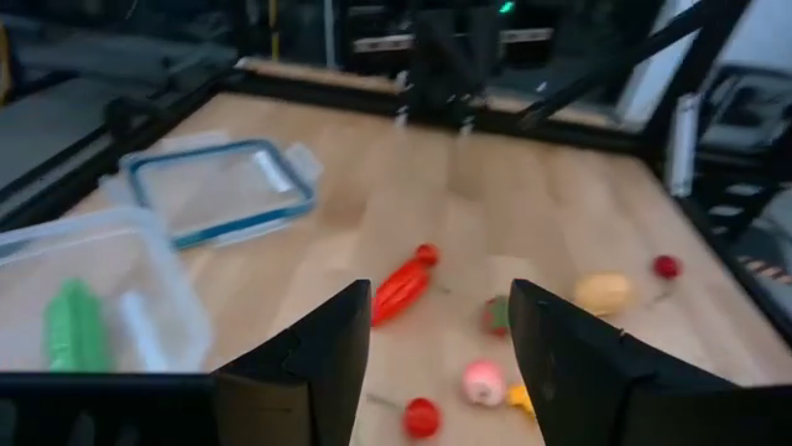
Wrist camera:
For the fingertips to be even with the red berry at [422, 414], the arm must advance 10.8 centimetres.
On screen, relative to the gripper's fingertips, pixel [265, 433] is lower.
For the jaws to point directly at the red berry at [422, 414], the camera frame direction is down.
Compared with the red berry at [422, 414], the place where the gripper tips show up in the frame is higher.
